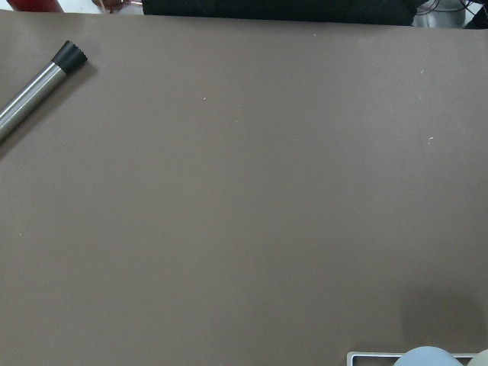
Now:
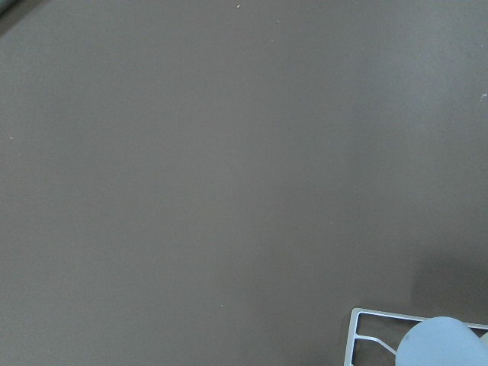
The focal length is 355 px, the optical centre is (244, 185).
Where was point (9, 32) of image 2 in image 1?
[17, 147]
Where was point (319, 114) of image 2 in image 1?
[287, 176]
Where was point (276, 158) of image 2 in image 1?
[254, 220]
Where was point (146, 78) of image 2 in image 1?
[134, 168]
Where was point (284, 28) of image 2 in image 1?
[246, 110]
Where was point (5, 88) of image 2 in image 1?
[15, 193]
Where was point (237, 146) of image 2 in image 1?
[218, 214]
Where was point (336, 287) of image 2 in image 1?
[327, 334]
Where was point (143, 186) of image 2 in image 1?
[138, 261]
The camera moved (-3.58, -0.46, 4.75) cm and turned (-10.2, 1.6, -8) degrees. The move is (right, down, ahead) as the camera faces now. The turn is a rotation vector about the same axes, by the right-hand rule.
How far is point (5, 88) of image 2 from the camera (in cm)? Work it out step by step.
In image 1: (15, 193)
Lens distortion: small
With the camera's turn undone = (15, 193) rotated by (10.2, -1.6, 8) degrees = (2, 95)
Parallax in y = 95 - 88 = 7 px, too small to triangulate
Depth: about 35.4 cm
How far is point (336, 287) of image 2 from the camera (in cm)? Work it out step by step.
In image 1: (327, 334)
Lens distortion: small
With the camera's turn undone = (327, 334) rotated by (10.2, -1.6, 8) degrees = (296, 272)
Parallax in x = 296 - 336 = -40 px
Pixels from centre = 296 - 244 = 52 px
Depth = (focal length * move right - pixels from centre * move ahead) / parallax = (355 * (-3.58) - 52 * 4.75) / (-40) = (-1270.9 - 247) / (-40) = -1517.9 / (-40) = 37.9 cm
